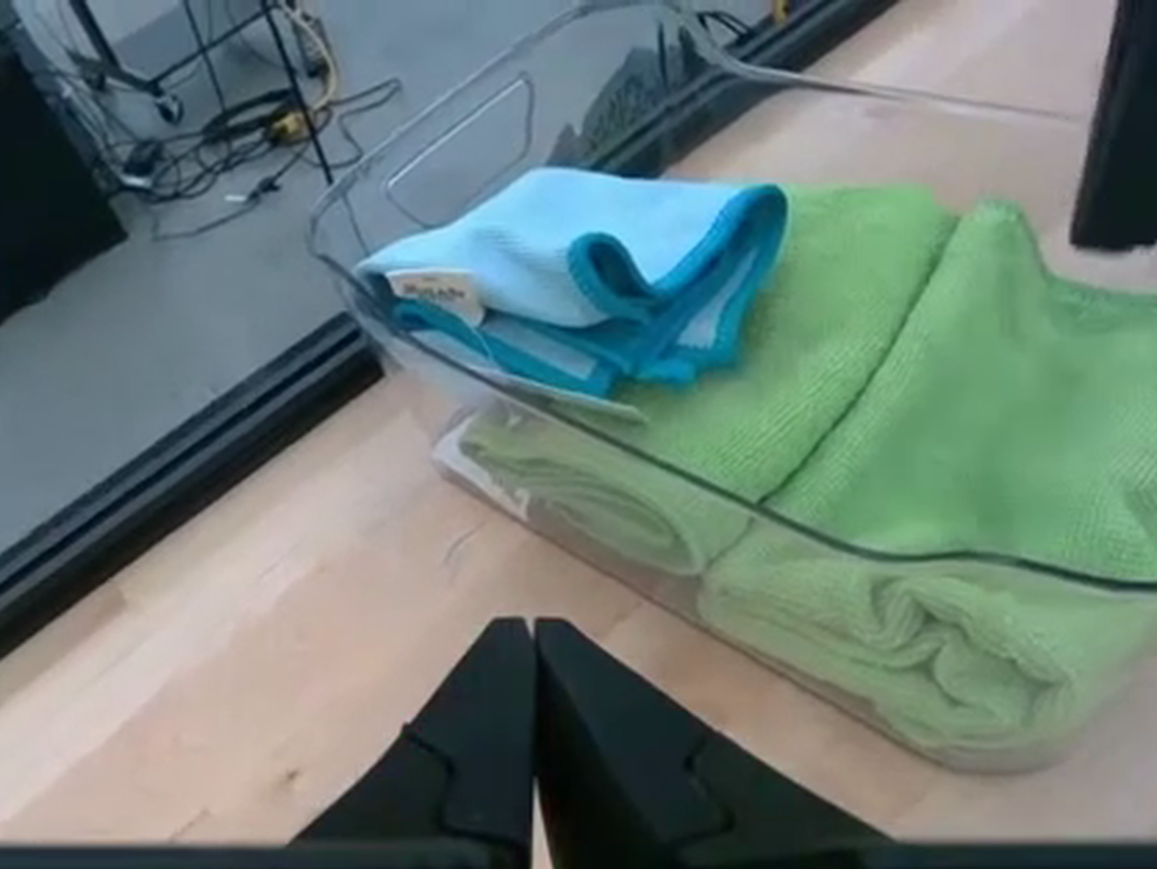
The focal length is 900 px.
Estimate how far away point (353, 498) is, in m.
0.349
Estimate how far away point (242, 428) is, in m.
0.370
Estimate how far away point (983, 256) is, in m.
0.271
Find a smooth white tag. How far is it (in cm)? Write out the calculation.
Position in the image: (428, 287)
Endpoints: (400, 272), (480, 303)
Size in pixels = √((480 − 400)² + (303 − 272)²) = 86 px
Real size ≈ 2.6 cm
Depth = focal length × real size ÷ size in pixels = 900 × 2.6 ÷ 86 = 27.2 cm
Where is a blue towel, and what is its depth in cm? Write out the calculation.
Position in the image: (614, 265)
Endpoints: (365, 262), (749, 297)
Size in pixels = √((749 − 365)² + (297 − 262)²) = 386 px
Real size ≈ 11.5 cm
Depth = focal length × real size ÷ size in pixels = 900 × 11.5 ÷ 386 = 26.8 cm
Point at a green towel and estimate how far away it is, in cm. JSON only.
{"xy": [736, 428], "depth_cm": 25.2}
